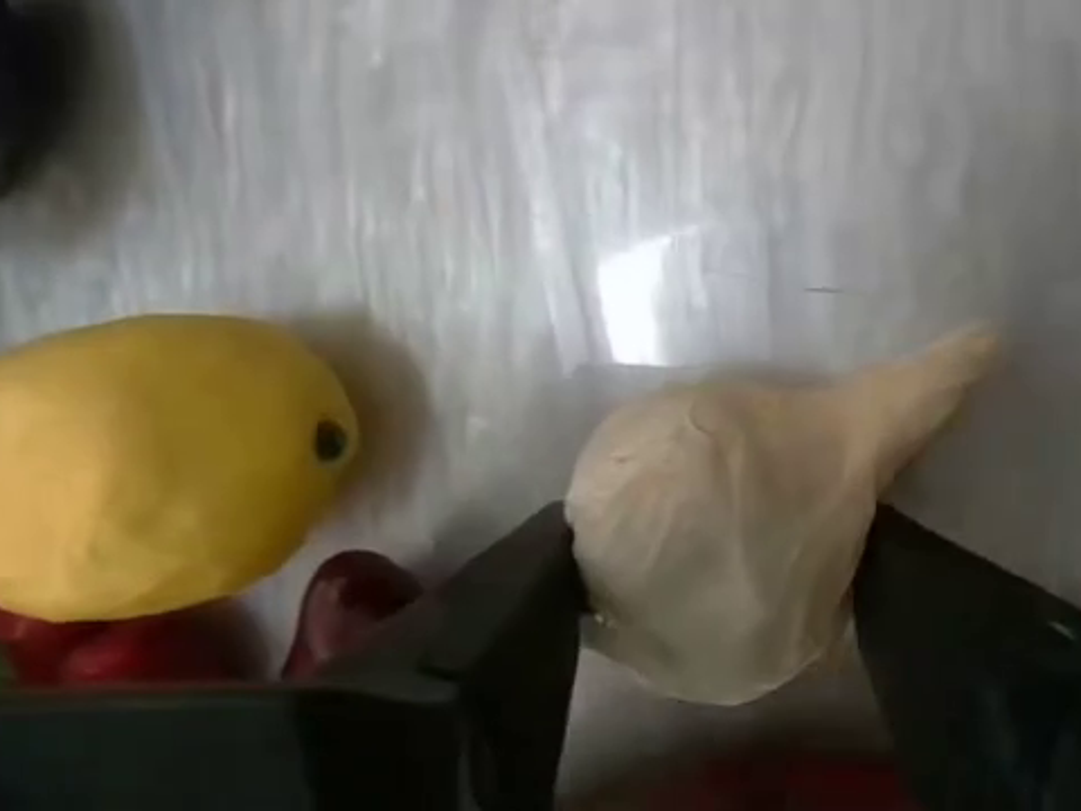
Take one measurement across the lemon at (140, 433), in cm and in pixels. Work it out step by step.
Actual size ≈ 4.5 cm
Opposite edges: (140, 318), (140, 616)
Apparent size = 616 − 318 = 298 px
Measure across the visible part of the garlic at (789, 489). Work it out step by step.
Actual size ≈ 3.7 cm
Opposite edges: (769, 381), (822, 658)
Apparent size = √((822 − 769)² + (658 − 381)²) = 282 px
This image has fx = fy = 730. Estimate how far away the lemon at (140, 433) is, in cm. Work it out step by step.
Depth = focal length × actual size / apparent size = 730 × 4.5 / 298 = 11.0 cm
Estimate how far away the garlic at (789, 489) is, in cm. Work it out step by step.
Depth = focal length × actual size / apparent size = 730 × 3.7 / 282 = 9.6 cm
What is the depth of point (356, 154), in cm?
13.4
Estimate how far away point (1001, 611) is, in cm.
7.0
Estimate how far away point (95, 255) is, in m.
0.15
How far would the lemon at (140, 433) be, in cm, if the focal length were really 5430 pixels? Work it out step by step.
Depth = focal length × actual size / apparent size = 5430 × 4.5 / 298 = 82.0 cm
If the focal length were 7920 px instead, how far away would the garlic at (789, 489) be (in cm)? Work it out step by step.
Depth = focal length × actual size / apparent size = 7920 × 3.7 / 282 = 103.9 cm
